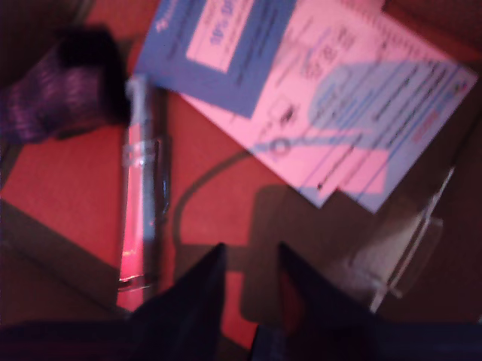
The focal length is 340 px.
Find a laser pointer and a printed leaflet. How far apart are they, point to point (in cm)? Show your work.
Laser pointer: pixel (141, 218), depth ~ 16.5 cm
Printed leaflet: pixel (316, 90), depth ~ 16.8 cm
Gap across the image ~ 10.6 cm
Depth gap = 16.8 - 16.5 = 0.3 cm
Distance = sqrt(gap across the image**2 + depth gap**2) = sqrt(10.6**2 + 0.3**2) = 10.6 cm
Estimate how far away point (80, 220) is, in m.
0.179
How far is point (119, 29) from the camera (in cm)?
17.9
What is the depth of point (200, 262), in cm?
11.2
